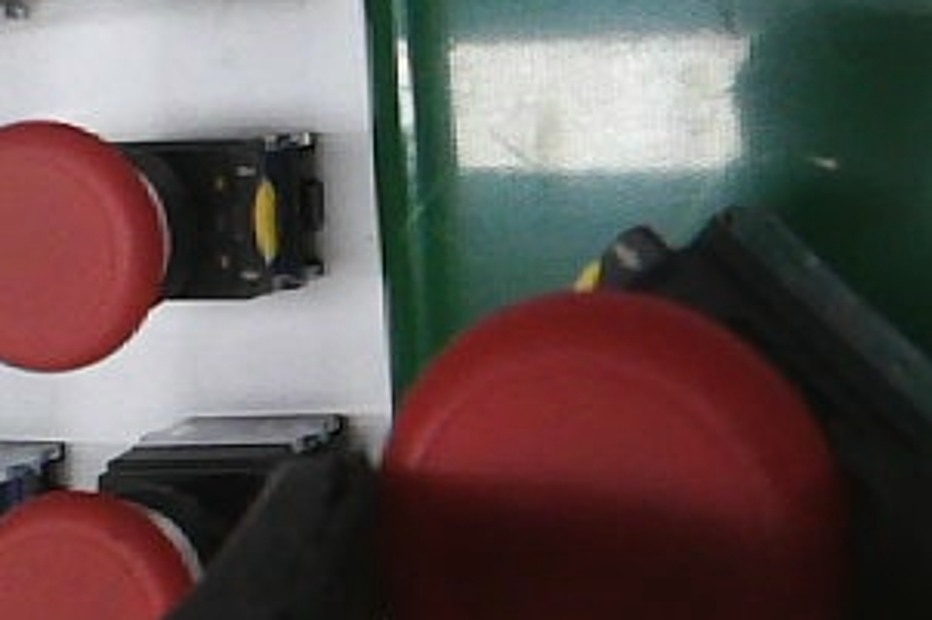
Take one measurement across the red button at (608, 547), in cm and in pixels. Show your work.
Real size ≈ 3.5 cm
Edges: (384, 547), (844, 547)
Size in pixels = 844 - 384 = 460 px
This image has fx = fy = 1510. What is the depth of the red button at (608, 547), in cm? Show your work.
Depth = focal length · real size / size in pixels = 1510 · 3.5 / 460 = 11.5 cm
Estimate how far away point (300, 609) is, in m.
0.094
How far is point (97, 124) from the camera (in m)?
0.304
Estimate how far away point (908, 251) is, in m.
0.206
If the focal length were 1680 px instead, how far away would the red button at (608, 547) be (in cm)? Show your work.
Depth = focal length · real size / size in pixels = 1680 · 3.5 / 460 = 12.8 cm
